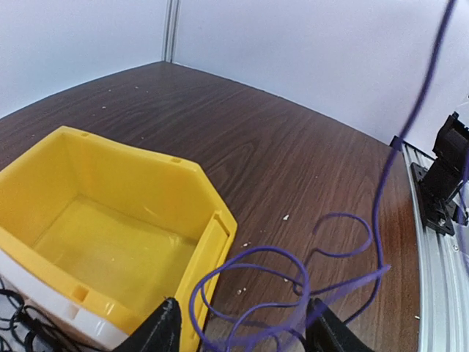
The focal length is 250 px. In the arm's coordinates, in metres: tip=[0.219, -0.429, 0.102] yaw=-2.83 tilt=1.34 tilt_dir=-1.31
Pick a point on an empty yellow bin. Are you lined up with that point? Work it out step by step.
Empty yellow bin: pixel (110, 235)
Going straight down, the gripper lands: below the picture
Error right in the picture ≈ -0.108 m
Error up in the picture ≈ 0.086 m
Picture right, in the arm's axes = (cos(yaw), sin(yaw)) = (cos(-2.83), sin(-2.83)) = (-0.952, -0.307)
Picture up, in the arm's axes = (-sin(yaw), cos(yaw)) = (0.307, -0.952)
Move = error right · picture right + error up · picture up = -0.108 · (-0.952, -0.307) + 0.086 · (0.307, -0.952) = (0.129, -0.049) m
Target = tip + move = (0.219, -0.429) + (0.129, -0.049) = (0.348, -0.478) m
Length of the move = √(0.129² + (-0.049)²) = 0.138 m
Lined up (within 0.02 m)? 0.138 ≥ 0.02, so no
